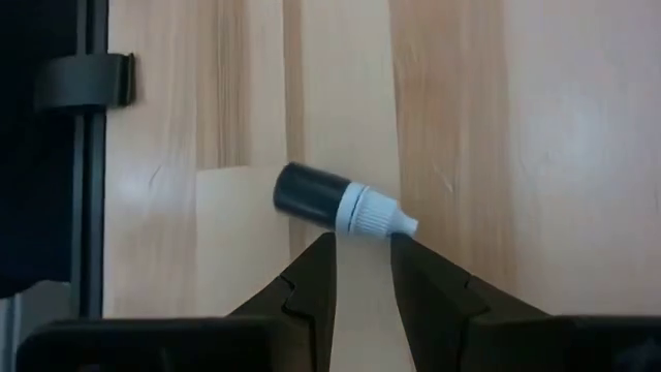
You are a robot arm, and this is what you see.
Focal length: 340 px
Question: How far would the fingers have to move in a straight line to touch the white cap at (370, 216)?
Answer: 0.010 m

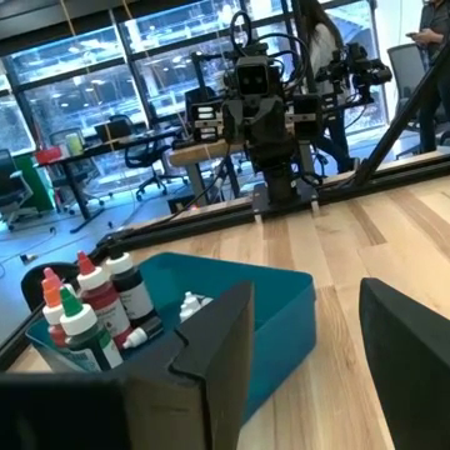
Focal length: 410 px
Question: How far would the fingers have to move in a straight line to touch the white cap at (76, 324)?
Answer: 0.302 m

